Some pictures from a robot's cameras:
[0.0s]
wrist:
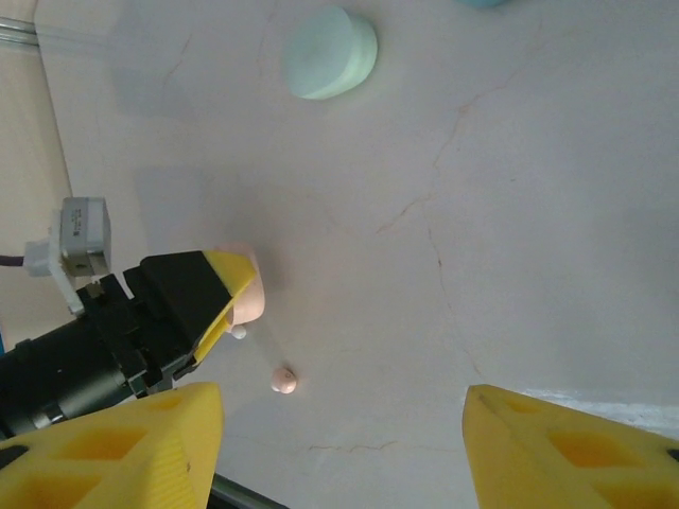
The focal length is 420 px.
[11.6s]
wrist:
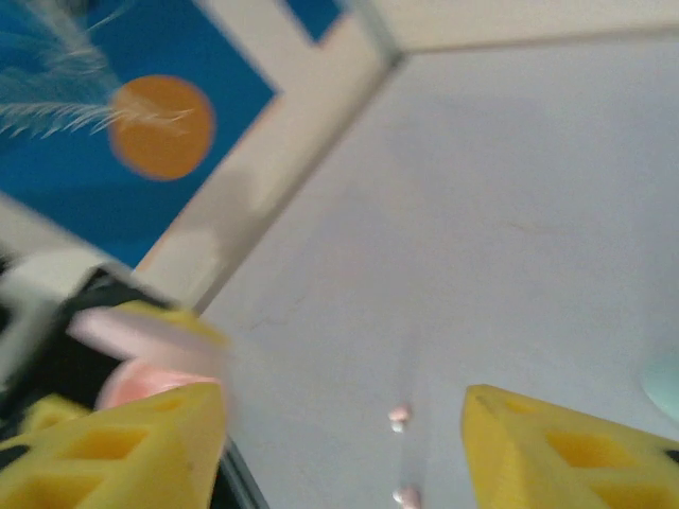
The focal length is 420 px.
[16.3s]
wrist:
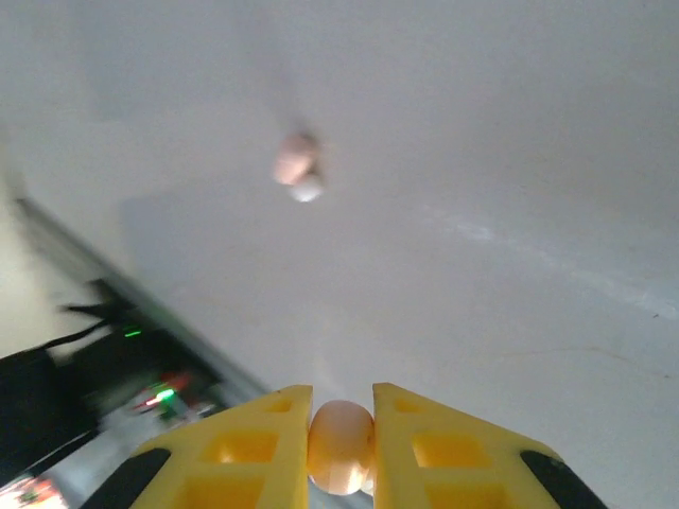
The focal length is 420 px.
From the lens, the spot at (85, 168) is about 33.4 centimetres away.
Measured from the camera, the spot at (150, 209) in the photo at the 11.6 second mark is 70.1 centimetres away.
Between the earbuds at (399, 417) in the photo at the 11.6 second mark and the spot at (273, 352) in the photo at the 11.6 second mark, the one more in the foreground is the earbuds at (399, 417) in the photo at the 11.6 second mark.
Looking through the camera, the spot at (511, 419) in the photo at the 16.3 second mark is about 16.1 centimetres away.
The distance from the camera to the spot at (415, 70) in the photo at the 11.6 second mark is 77.8 centimetres.
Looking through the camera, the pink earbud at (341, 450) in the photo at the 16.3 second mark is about 8.4 centimetres away.
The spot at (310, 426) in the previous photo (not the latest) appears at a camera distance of 48.0 centimetres.
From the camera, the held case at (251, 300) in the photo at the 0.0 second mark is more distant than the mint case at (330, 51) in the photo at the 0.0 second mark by 7.4 centimetres.
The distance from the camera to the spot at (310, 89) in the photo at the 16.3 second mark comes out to 16.0 centimetres.
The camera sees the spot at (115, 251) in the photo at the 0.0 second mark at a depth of 58.4 centimetres.
